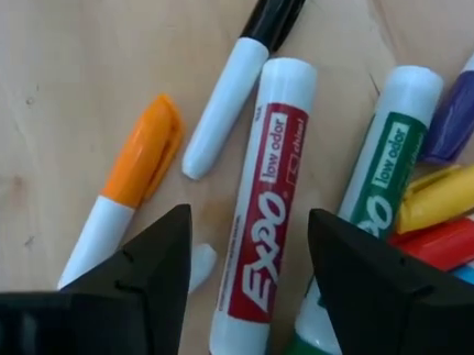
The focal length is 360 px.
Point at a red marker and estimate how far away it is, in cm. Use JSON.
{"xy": [288, 78], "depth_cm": 11.2}
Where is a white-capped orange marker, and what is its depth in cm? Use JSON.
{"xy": [149, 151], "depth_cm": 11.4}
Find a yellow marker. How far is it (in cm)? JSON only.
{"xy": [452, 190], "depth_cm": 11.5}
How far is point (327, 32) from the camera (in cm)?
13.6
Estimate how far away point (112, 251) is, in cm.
11.3
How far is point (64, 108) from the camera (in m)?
0.126
